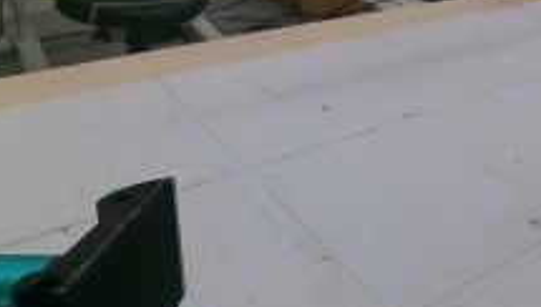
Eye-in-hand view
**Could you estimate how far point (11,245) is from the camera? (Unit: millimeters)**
250 mm

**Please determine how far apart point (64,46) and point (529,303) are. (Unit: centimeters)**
194.1 cm

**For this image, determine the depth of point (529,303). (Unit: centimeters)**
22.0 cm

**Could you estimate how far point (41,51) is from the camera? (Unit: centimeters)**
171.8 cm

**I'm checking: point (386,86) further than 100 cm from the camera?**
no

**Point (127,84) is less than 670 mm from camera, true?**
yes

